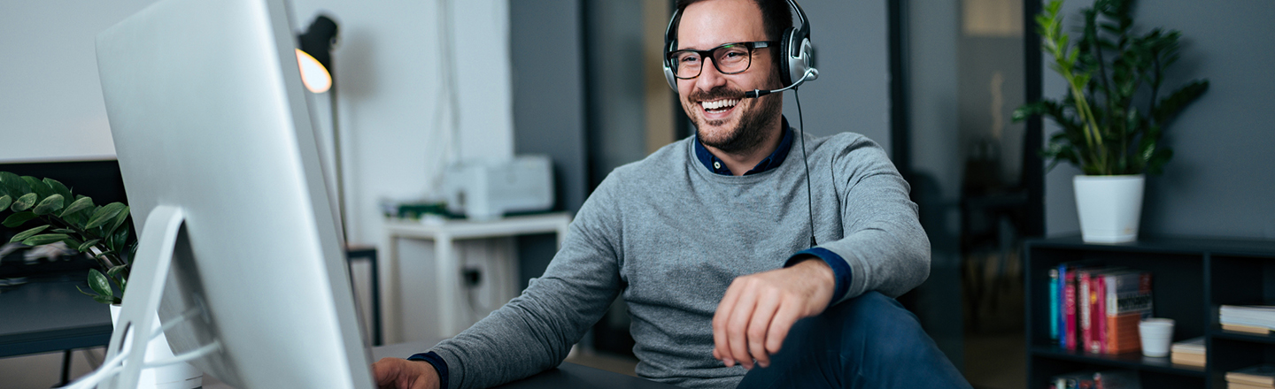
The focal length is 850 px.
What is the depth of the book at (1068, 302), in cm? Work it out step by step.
Edge pixels: (1067, 263), (1069, 350)
Actual span ≈ 22.3 cm
Span in the image = √((1069 - 1067)² + (350 - 263)²) = 87 px
Depth = focal length × actual span / span in the image = 850 × 22.3 / 87 = 217.9 cm
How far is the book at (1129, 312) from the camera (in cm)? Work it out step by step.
Edge pixels: (1126, 271), (1129, 353)
Actual span ≈ 20.3 cm
Span in the image = √((1129 - 1126)² + (353 - 271)²) = 82 px
Depth = focal length × actual span / span in the image = 850 × 20.3 / 82 = 210.4 cm
